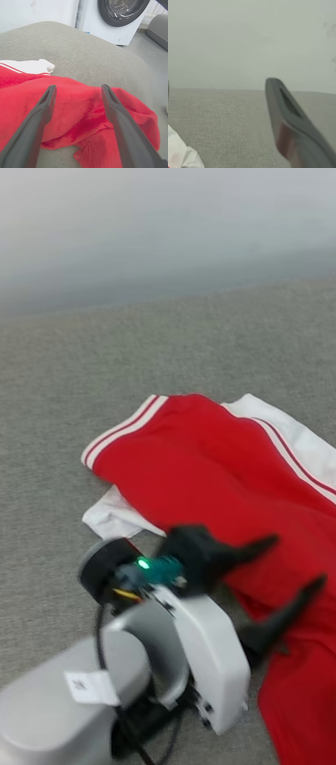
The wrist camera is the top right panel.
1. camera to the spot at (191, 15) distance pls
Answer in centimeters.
59.6 centimeters
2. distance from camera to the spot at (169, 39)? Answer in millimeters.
613 millimeters
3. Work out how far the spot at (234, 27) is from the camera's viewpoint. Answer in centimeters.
62.8 centimeters
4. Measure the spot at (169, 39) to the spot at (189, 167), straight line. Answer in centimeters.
43.2 centimeters
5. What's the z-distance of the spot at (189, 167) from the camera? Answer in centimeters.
26.8 centimeters
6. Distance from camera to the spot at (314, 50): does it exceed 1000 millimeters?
no
